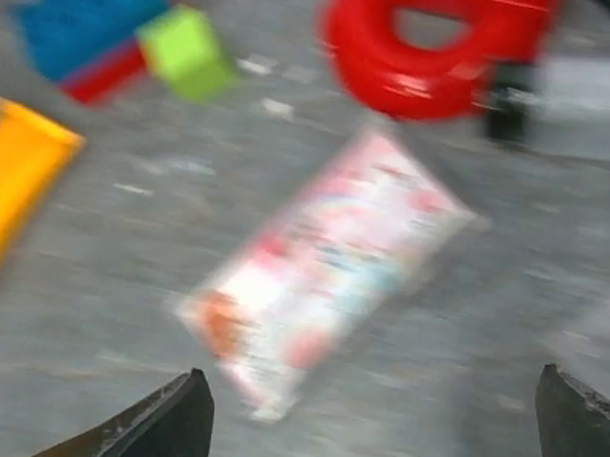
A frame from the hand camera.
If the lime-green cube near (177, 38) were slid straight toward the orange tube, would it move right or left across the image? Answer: Left.
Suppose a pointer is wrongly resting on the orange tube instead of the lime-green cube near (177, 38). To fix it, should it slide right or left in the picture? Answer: Right.
